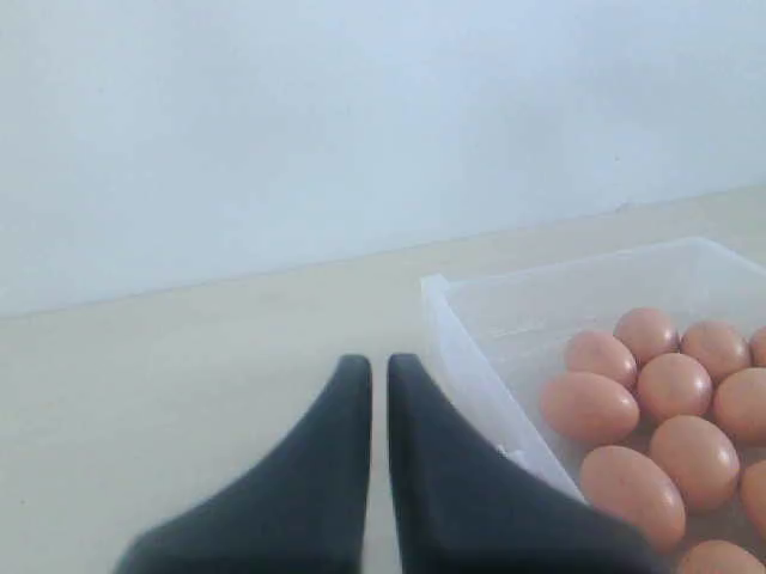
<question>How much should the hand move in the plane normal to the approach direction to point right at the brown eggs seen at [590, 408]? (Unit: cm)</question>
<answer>Aligning the claw with the brown eggs seen at [590, 408] in the tool frame takes 11.6 cm to the right and 12.3 cm down.</answer>
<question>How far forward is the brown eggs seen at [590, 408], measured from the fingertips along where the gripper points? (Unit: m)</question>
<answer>The brown eggs seen at [590, 408] is 0.183 m ahead.</answer>
